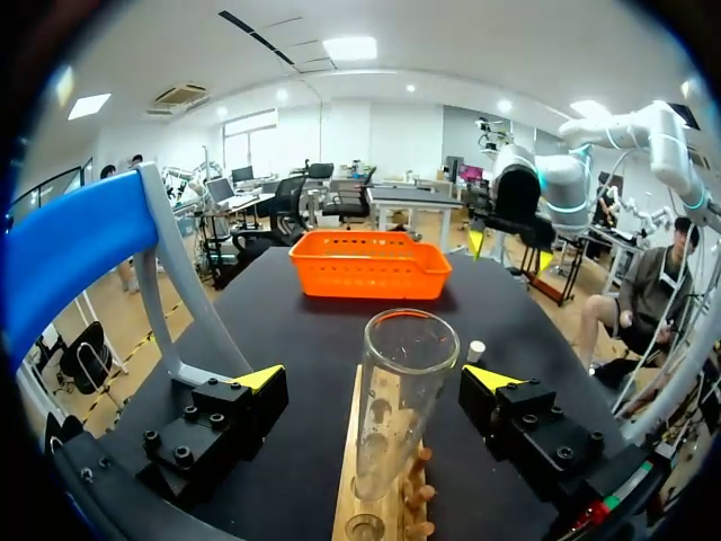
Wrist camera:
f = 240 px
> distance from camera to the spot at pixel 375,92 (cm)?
Close to 357 cm.
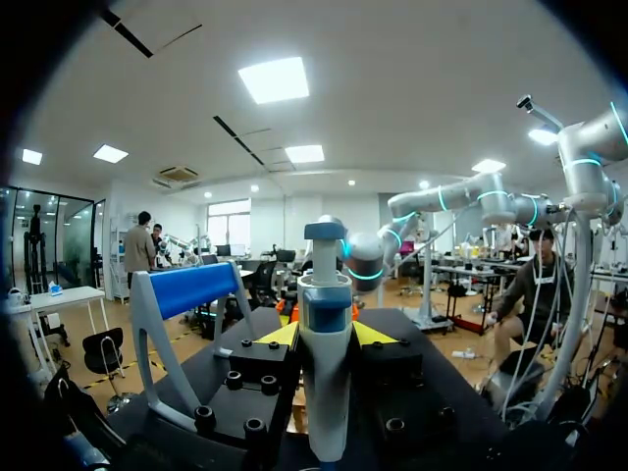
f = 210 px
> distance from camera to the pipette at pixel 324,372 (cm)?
Close to 10 cm.
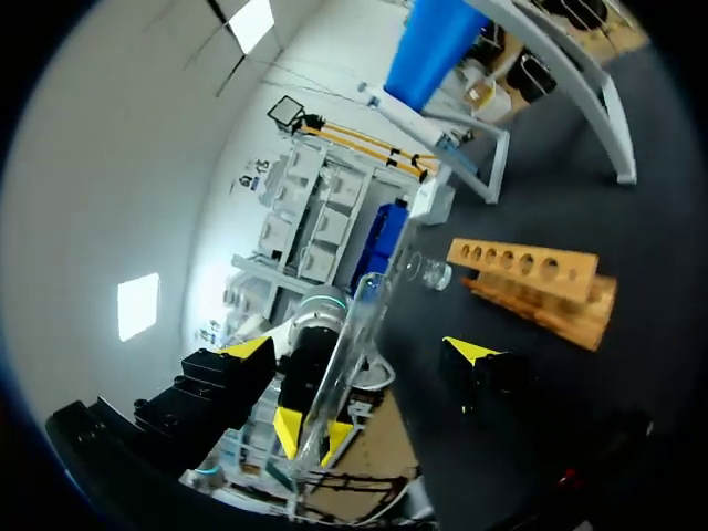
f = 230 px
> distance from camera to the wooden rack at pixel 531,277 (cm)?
Close to 16 cm.
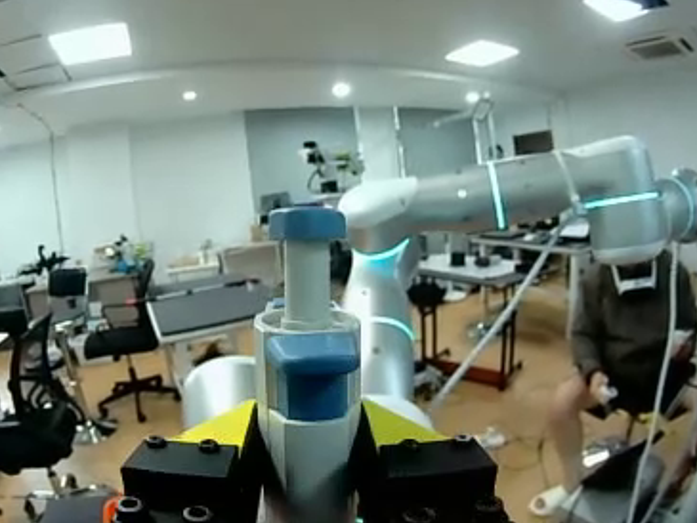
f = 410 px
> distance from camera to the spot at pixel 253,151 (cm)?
Close to 525 cm.
